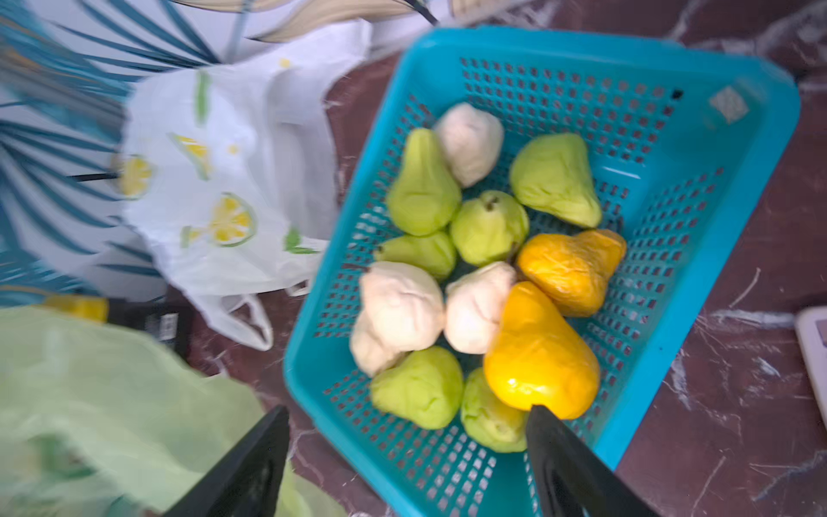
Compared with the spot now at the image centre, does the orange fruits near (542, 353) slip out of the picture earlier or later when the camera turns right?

later

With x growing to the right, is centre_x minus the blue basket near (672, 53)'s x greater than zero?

no

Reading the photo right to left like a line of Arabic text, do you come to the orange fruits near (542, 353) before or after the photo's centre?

before

